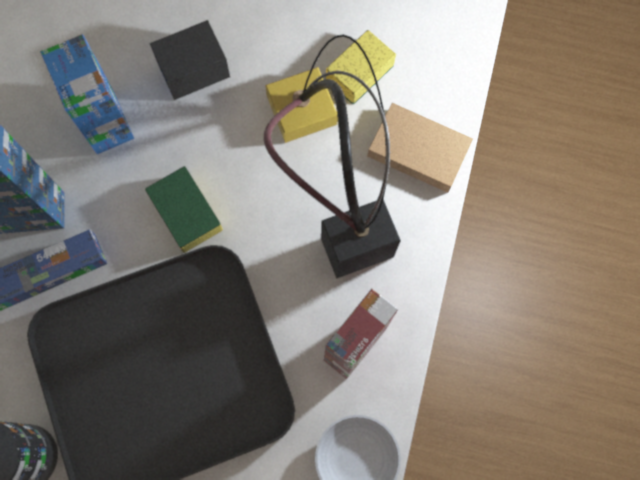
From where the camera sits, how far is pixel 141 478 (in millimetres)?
1092

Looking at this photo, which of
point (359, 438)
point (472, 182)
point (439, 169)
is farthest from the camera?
point (472, 182)

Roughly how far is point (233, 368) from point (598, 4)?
4.586 feet

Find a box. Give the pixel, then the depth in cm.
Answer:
[359,333], 97.2 cm

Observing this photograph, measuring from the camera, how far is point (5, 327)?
1.144 metres

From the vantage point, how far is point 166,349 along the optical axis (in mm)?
1136

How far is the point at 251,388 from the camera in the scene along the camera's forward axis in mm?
1123

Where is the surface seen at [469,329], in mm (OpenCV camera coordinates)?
(328, 197, 1782)

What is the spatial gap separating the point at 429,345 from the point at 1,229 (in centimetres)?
63.0

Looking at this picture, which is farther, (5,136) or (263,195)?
(263,195)

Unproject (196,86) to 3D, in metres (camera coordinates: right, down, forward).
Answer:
(-0.186, -0.231, 1.223)

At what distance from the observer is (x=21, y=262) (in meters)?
1.131

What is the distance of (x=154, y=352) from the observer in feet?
3.722

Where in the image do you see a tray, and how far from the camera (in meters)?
(161, 371), 1.128 meters

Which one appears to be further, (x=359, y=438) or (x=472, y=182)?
(x=472, y=182)

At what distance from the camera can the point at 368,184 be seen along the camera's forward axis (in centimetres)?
120.3

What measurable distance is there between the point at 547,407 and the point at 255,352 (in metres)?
0.862

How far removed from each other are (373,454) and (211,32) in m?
0.647

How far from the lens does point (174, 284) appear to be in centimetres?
115.9
